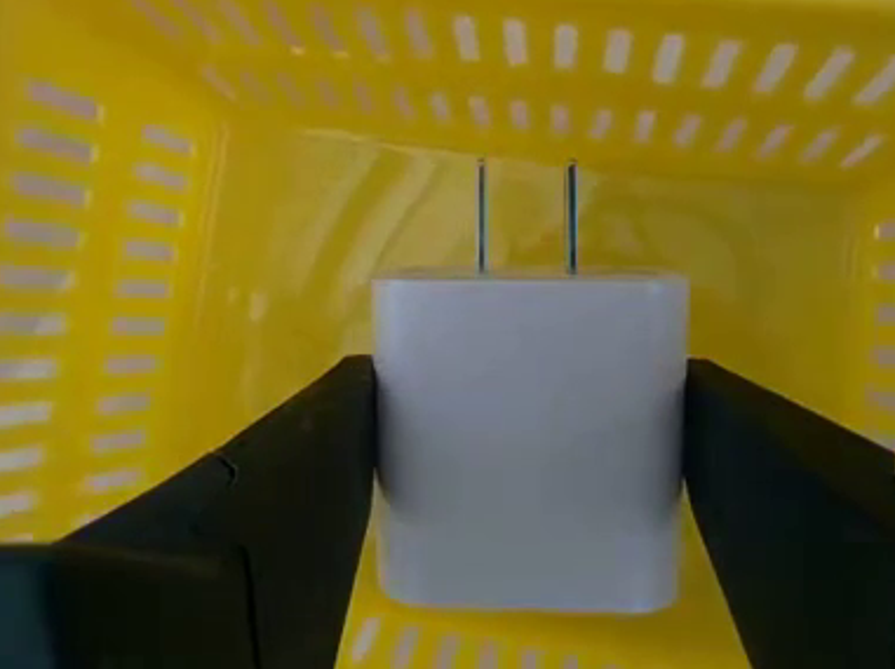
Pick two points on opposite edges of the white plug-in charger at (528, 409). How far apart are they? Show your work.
Real size ~ 4.5 cm
Edge pixels: (526, 608), (530, 274)
Size in pixels = sqrt((530 - 526)**2 + (608 - 274)**2) = 334 px
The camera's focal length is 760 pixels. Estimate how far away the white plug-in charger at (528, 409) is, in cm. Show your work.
Distance = focal length * real size / size in pixels = 760 * 4.5 / 334 = 10.2 cm
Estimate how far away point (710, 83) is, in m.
0.11
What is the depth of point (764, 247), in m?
0.14
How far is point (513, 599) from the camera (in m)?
0.10
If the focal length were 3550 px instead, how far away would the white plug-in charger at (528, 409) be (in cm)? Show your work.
Distance = focal length * real size / size in pixels = 3550 * 4.5 / 334 = 47.8 cm
